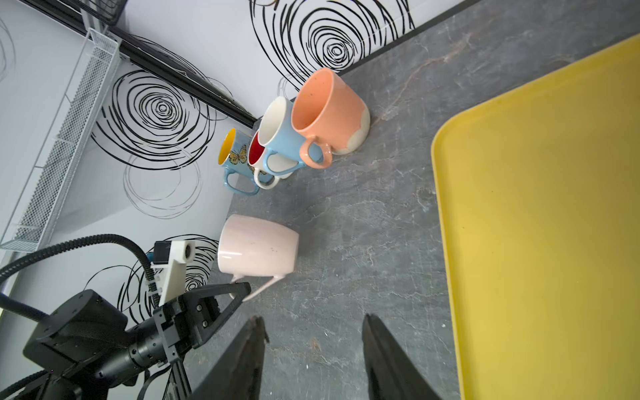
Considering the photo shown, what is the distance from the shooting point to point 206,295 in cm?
30.7

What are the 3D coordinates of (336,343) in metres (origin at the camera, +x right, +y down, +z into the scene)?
(0.030, 0.171, 0.280)

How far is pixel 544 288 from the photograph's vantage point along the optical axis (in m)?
0.162

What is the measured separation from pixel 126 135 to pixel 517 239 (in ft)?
2.645

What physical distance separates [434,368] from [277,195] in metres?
0.380

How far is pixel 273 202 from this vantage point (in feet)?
1.640

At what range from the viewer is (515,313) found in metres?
0.169

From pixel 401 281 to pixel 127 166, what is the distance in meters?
0.712

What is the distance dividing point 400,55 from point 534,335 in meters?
0.345

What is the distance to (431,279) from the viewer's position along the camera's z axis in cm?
22.1

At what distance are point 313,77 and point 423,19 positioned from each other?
19.4cm

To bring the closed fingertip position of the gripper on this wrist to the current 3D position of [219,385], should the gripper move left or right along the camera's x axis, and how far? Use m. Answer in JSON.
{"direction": "left", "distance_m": 0.023}

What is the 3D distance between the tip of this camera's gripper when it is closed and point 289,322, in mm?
295

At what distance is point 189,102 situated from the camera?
2.260 ft

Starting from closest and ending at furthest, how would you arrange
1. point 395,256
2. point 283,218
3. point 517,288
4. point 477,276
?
1. point 517,288
2. point 477,276
3. point 395,256
4. point 283,218

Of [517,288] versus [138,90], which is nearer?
[517,288]

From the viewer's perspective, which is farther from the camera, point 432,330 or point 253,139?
point 253,139

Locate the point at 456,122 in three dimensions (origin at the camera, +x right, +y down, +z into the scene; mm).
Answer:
(150, -75, 234)

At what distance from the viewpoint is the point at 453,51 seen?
0.273 meters

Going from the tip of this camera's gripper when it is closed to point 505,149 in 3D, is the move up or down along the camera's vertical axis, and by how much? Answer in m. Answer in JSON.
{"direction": "up", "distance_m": 0.092}

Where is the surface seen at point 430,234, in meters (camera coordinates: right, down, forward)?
(0.123, 0.035, 0.233)

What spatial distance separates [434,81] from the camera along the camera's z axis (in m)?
0.281

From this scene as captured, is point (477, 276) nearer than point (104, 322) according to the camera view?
Yes

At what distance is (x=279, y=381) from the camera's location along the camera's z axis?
336mm

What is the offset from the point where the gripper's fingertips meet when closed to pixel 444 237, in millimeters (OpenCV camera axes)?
(125, -16, 114)

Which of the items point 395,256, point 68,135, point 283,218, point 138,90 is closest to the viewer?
point 395,256

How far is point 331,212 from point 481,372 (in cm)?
23.2
